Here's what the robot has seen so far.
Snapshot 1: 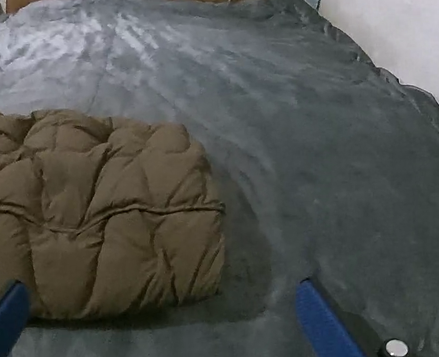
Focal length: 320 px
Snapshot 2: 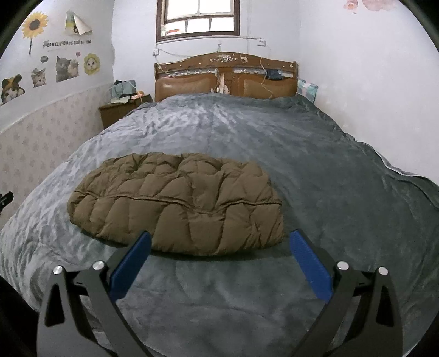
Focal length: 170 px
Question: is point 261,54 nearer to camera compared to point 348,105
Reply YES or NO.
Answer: NO.

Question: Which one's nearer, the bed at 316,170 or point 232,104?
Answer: The bed at 316,170.

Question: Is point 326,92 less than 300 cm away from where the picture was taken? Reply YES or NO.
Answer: YES.

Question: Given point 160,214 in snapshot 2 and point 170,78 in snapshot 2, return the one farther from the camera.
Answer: Point 170,78 in snapshot 2.

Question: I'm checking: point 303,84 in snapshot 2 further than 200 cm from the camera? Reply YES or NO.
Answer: NO.

